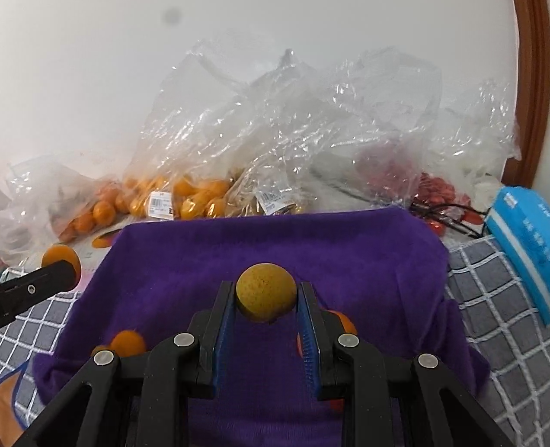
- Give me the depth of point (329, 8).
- about 0.274 m
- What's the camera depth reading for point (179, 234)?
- about 0.286 m
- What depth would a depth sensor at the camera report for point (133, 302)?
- about 0.239 m
